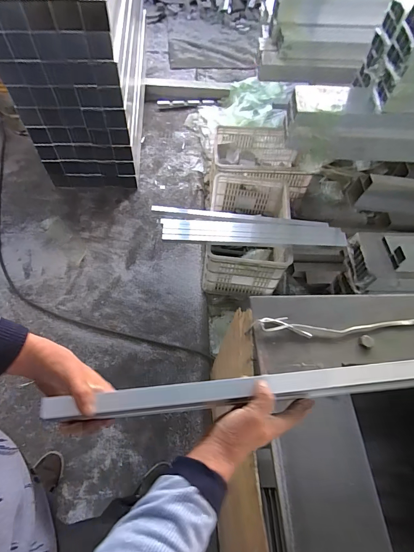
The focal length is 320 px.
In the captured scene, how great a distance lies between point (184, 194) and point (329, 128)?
890 millimetres

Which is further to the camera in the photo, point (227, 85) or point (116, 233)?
point (227, 85)

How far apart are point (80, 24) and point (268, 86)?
1664 millimetres

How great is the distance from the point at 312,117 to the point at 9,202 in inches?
66.70

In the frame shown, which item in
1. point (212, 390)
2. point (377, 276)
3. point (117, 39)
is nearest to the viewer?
point (212, 390)

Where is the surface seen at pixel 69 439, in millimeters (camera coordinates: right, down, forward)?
(-574, 679, 1225)

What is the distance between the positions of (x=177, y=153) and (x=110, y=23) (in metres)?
0.960

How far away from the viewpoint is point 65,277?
5.246 feet

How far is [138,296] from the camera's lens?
159.1 cm

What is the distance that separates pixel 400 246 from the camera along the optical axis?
47.22 inches

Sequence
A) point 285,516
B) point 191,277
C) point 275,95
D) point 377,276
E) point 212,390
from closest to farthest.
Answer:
point 212,390
point 285,516
point 377,276
point 191,277
point 275,95

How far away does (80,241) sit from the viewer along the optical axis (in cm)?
173.0

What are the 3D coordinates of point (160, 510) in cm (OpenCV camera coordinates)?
(-5.4, 26.6, 33.7)

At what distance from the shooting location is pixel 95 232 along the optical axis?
5.831 feet

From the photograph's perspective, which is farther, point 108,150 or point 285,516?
point 108,150

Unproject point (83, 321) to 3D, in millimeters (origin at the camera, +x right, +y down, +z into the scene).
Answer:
(-606, 223, 1481)

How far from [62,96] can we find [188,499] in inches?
66.60

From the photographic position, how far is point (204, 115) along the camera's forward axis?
2.503 meters

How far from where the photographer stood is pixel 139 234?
180.3cm

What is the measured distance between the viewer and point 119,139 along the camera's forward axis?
1687 mm

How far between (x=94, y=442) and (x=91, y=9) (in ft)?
5.521

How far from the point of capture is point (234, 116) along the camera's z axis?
250.6cm

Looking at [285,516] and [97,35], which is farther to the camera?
[97,35]
